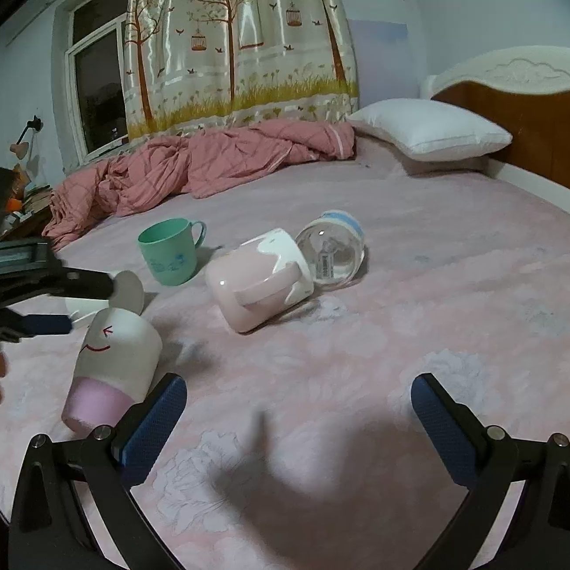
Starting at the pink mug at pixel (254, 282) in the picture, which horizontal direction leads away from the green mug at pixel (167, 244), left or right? Right
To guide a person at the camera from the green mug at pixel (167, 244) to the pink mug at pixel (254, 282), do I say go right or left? Right
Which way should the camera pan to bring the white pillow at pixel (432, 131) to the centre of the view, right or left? Right
